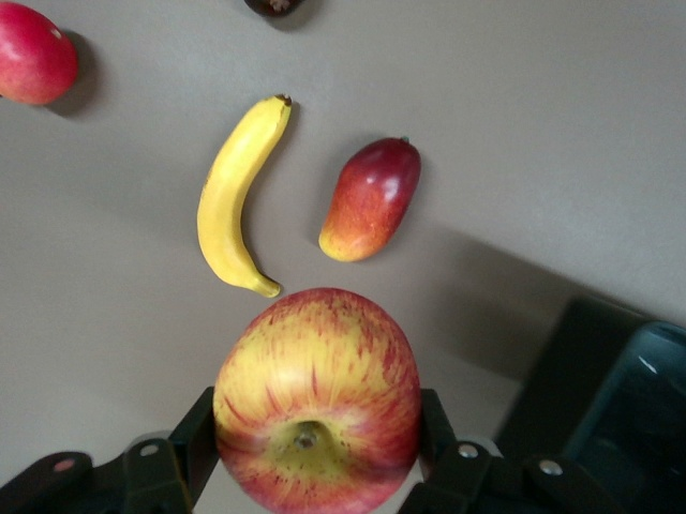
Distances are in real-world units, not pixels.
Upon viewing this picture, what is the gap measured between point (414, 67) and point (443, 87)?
0.103 feet

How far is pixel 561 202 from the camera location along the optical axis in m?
0.387

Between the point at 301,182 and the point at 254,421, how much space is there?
0.312 m

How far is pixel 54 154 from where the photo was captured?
0.425 meters

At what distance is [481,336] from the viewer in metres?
0.422

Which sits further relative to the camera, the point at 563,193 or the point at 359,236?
the point at 563,193

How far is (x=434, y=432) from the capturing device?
124 millimetres

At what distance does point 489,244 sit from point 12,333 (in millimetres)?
538

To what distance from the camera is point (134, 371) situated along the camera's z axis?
47.0 cm

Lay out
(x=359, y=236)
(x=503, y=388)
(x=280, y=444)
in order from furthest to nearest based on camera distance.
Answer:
(x=503, y=388), (x=359, y=236), (x=280, y=444)

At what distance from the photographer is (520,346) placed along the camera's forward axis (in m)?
0.420

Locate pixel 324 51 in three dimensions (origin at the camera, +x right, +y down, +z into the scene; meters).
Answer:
(-0.020, -0.192, 0.378)

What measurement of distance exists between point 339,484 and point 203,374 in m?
0.377

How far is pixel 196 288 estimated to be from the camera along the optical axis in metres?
0.441

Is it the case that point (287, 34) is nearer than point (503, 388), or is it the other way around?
point (287, 34)

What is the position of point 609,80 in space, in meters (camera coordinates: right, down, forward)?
(0.230, -0.159, 0.361)

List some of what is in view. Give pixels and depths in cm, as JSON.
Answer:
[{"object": "yellow banana", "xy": [238, 198], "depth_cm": 38.5}, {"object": "apple", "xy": [316, 391], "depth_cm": 11.7}]

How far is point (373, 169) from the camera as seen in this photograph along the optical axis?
0.344 metres
